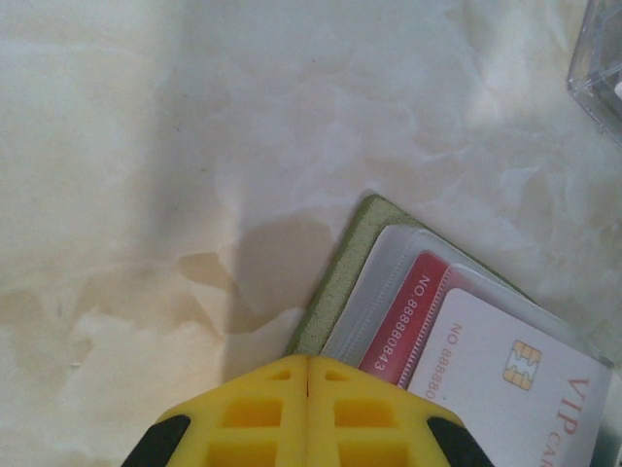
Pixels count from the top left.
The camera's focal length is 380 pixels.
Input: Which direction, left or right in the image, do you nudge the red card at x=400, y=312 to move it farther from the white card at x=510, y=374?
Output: left
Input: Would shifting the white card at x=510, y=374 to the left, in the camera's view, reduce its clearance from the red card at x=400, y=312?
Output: yes
